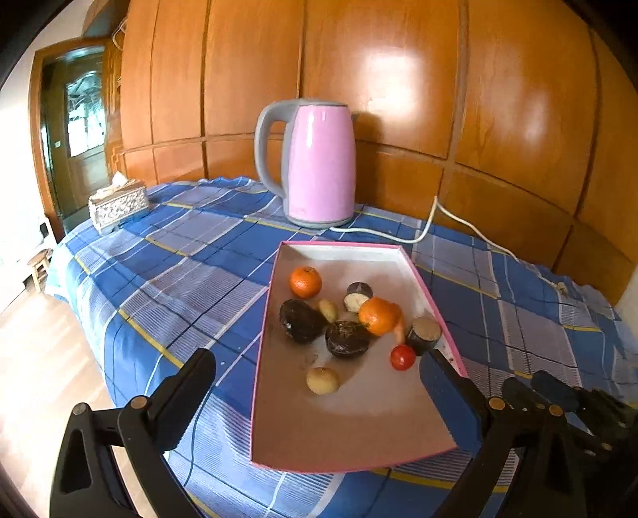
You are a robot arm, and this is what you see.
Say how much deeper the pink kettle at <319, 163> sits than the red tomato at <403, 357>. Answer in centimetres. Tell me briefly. Something like 18.3 cm.
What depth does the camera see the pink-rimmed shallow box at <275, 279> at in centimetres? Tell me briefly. Approximately 30.5 cm.
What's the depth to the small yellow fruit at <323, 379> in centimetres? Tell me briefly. Close to 19.2 cm.
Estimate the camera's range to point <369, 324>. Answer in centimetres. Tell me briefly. Around 24.2 cm.
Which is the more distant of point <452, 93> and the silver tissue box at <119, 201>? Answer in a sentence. The silver tissue box at <119, 201> is farther.
